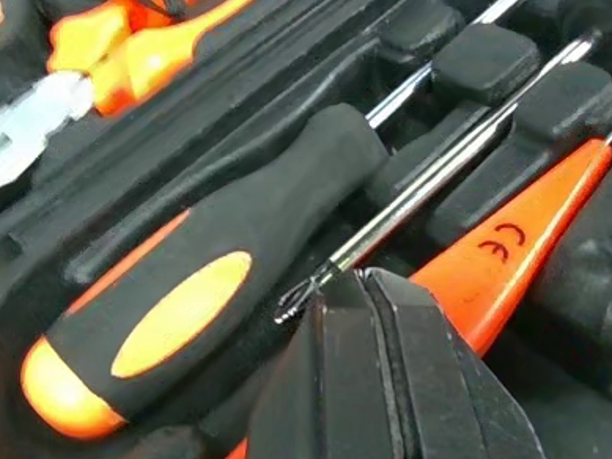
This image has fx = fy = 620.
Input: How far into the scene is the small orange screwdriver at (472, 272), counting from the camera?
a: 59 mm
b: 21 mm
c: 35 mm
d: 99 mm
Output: d
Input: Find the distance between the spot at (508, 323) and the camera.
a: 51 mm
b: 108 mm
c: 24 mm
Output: b
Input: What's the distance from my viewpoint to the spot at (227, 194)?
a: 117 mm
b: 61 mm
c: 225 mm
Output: a
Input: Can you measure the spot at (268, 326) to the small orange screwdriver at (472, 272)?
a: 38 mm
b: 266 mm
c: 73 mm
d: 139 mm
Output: a
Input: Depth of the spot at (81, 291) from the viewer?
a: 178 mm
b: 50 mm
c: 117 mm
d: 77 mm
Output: c
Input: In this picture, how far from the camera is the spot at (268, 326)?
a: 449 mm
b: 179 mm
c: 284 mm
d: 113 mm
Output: d
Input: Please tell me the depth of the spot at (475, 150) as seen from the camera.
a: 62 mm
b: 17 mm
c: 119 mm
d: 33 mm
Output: c
